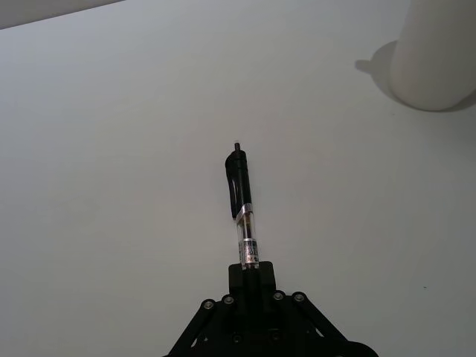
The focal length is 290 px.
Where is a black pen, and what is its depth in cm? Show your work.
Position in the image: (235, 163)
Edges: (231, 207), (252, 204)
Size in the image = √((252 − 231)² + (207 − 204)²) = 21 px
Real size ≈ 1.4 cm
Depth = focal length × real size ÷ size in the image = 290 × 1.4 ÷ 21 = 19.3 cm
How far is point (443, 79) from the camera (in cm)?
20.1
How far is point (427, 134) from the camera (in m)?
0.219
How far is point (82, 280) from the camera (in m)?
0.181
